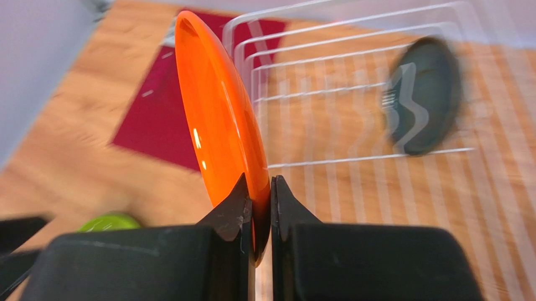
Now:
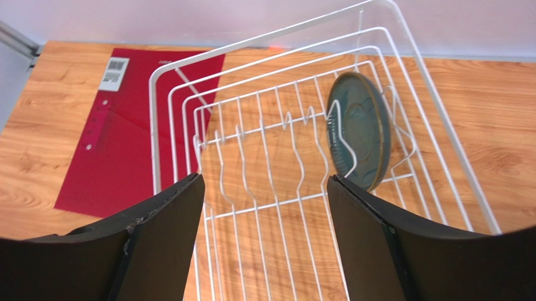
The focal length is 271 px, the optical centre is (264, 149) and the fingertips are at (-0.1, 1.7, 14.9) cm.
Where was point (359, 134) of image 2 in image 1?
[425, 101]
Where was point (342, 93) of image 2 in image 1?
[416, 59]
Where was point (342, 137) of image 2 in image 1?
[405, 101]
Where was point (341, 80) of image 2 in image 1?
[416, 45]
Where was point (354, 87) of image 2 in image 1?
[430, 54]
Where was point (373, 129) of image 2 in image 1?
[444, 96]
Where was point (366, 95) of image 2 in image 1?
[443, 62]
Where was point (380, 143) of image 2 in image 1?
[450, 109]
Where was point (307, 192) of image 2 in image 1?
[357, 156]
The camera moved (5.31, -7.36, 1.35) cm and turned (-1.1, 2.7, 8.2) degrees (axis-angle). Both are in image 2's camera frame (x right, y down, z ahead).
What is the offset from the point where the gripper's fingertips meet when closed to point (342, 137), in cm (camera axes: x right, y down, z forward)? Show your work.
Match in image 1: (405, 101)
Lens distortion: small
Corrected for the turn = (405, 101) rotated by (1.1, -2.7, -8.2) degrees = (381, 78)
Disparity in y = 78 - 137 = -59 px
Pixels from centre = 78 - 149 = -71 px
Depth = (focal length * move down - pixels from centre * move ahead) / disparity = (271 * (-7.36) - (-71) * 1.35) / (-59) = (-1994.56 - (-95.85)) / (-59) = -1898.71 / (-59) = 32.2 cm
Right of the camera = (x - centre x) * depth / focal length = (342 - 264) * 32.2 / 271 = 9.3 cm
Down from the camera = (y - centre y) * depth / focal length = (137 - 149) * 32.2 / 271 = -1.4 cm
From the fingertips = (right, down, depth) - fingertips = (9.3, -1.4, 32.2) - (-0.1, 1.7, 14.9) = (9.4, -3.1, 17.3) cm
Between the fingers? no
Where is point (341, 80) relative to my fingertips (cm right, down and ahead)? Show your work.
Match in image 1: (416, 45)
Lens distortion: small
Corrected for the turn = (416, 45) rotated by (1.1, -2.7, -8.2) degrees = (385, 22)
Disparity in y = 22 - 80 = -58 px
Pixels from centre = 22 - 149 = -127 px
Depth = (focal length * move down - pixels from centre * move ahead) / disparity = (271 * (-7.36) - (-127) * 1.35) / (-58) = (-1994.56 - (-171.45)) / (-58) = -1823.11 / (-58) = 31.4 cm
Right of the camera = (x - centre x) * depth / focal length = (341 - 264) * 31.4 / 271 = 8.9 cm
Down from the camera = (y - centre y) * depth / focal length = (80 - 149) * 31.4 / 271 = -8.0 cm
From the fingertips = (right, down, depth) - fingertips = (8.9, -8.0, 31.4) - (-0.1, 1.7, 14.9) = (9.0, -9.7, 16.5) cm
Between the fingers? no
